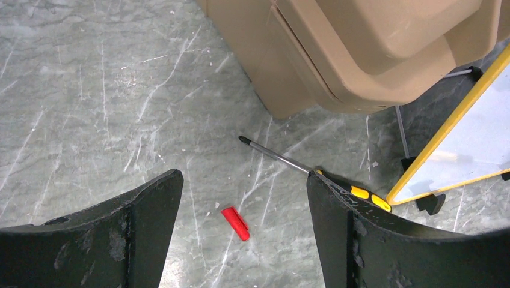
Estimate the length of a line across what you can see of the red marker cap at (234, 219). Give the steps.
Real span ≈ 4.1 cm
Endpoints: (226, 208), (248, 237)
Span in pixels = √((248 - 226)² + (237 - 208)²) = 36 px
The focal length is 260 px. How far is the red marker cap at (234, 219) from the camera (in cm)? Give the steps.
Distance from the camera = focal length · real span / span in pixels = 260 · 4.1 / 36 = 29.6 cm
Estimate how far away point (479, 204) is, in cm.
35.7
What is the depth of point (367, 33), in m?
0.11
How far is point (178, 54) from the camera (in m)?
0.30
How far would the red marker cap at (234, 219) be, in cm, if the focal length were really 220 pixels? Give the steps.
Distance from the camera = focal length · real span / span in pixels = 220 · 4.1 / 36 = 25.1 cm
